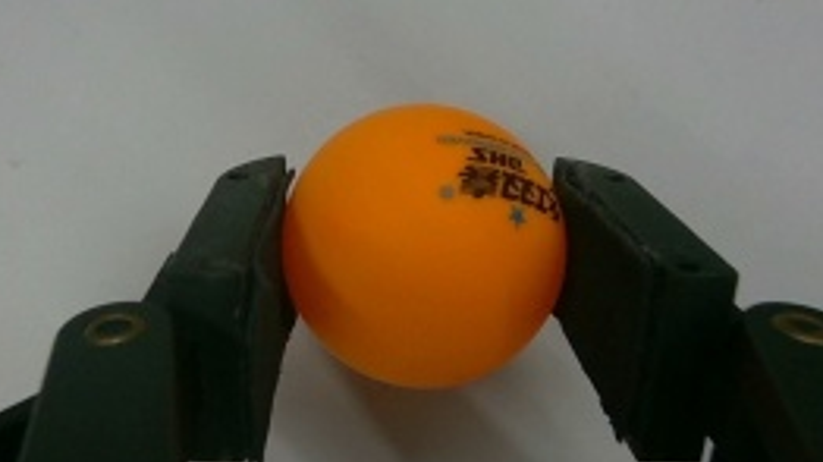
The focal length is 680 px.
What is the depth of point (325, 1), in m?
0.149
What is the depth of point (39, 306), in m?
0.121
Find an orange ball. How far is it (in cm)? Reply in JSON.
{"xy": [422, 231], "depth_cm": 7.6}
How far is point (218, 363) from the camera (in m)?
0.071
